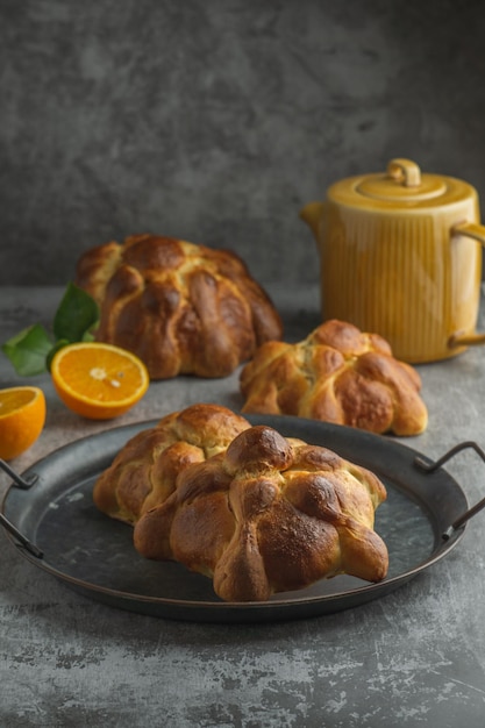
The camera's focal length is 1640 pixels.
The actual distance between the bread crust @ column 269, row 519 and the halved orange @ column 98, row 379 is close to 0.28 metres.
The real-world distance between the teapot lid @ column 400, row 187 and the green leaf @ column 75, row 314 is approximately 0.26 metres.
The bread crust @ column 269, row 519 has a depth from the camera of 0.90 metres.
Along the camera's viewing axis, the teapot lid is 1.21 metres out.
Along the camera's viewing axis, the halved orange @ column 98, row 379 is 1.15 metres out.
